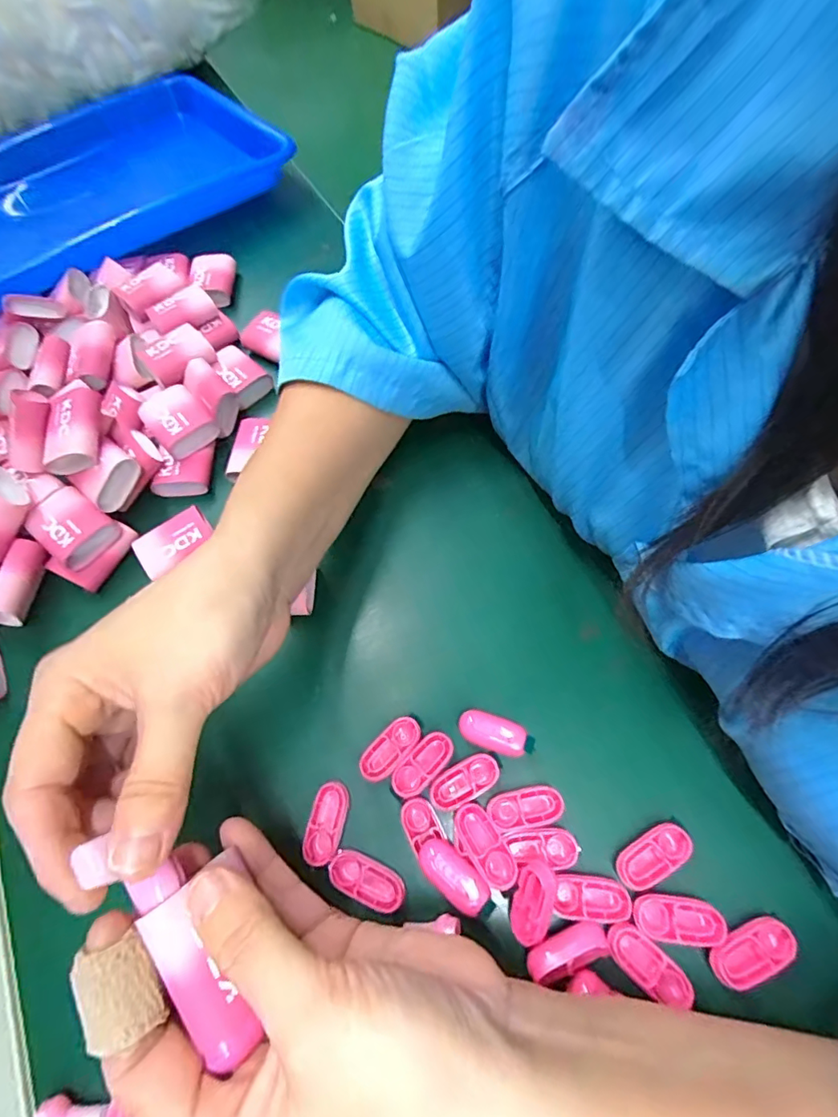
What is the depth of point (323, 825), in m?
0.22
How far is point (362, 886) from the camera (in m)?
0.21
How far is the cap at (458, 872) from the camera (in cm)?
20.9
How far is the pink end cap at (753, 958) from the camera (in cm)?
19.7
